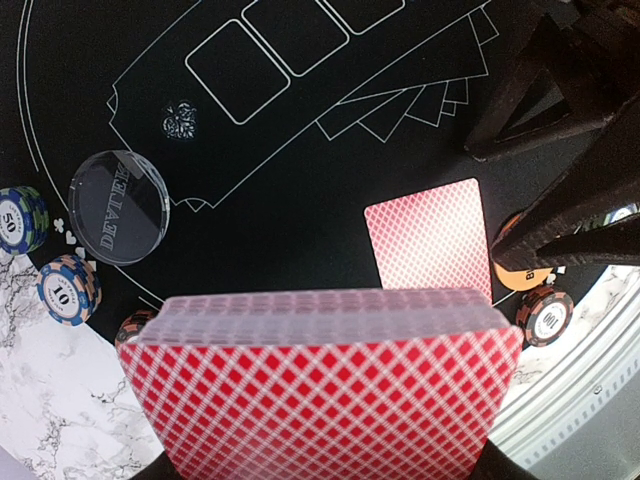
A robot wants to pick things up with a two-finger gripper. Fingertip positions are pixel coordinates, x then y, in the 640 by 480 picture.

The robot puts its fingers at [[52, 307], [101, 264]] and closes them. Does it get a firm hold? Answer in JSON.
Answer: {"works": true}

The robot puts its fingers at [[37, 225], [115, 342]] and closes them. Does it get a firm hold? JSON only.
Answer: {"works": false, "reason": "blocked"}

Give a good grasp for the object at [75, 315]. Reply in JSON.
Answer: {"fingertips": [[37, 304], [122, 263]]}

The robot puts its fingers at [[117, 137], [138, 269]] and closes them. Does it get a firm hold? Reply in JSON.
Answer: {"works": true}

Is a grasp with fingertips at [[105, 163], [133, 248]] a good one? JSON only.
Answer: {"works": false, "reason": "too_narrow"}

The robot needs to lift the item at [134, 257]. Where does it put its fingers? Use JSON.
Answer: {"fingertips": [[95, 134], [146, 276]]}

